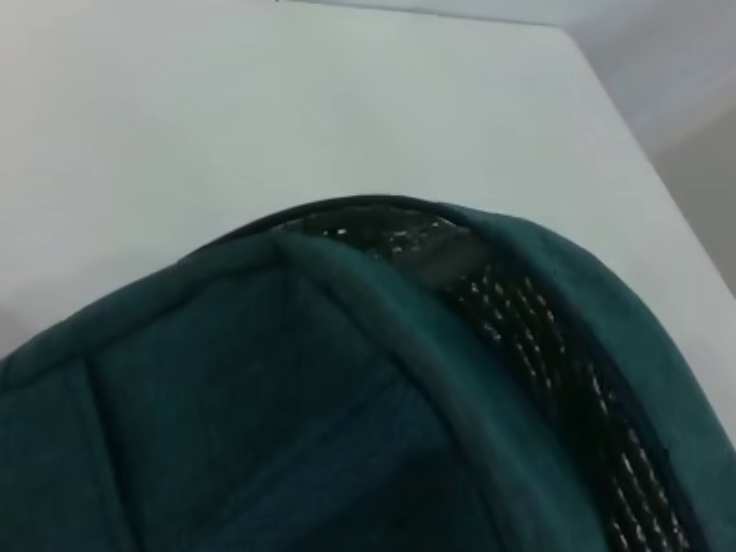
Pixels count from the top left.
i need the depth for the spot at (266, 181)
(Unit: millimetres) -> The depth is 503 mm.
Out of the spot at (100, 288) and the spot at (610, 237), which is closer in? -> the spot at (100, 288)
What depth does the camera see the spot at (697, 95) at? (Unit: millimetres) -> Its depth is about 1405 mm.
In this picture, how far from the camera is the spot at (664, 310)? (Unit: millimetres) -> Estimated at 752 mm.
